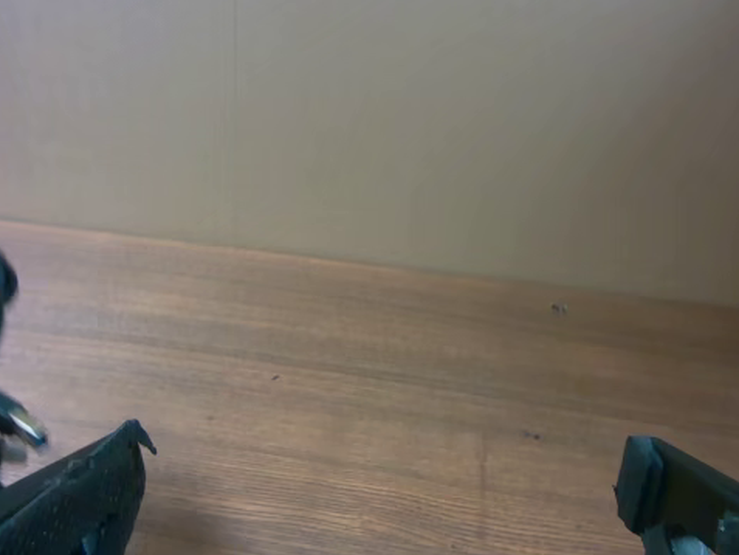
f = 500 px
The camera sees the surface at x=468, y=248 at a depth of 625 millimetres.
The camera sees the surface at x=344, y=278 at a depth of 599 millimetres.
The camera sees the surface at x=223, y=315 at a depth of 501 millimetres.
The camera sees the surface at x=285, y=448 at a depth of 348 millimetres.
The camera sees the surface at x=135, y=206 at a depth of 648 millimetres.
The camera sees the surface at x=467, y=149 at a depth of 576 millimetres.
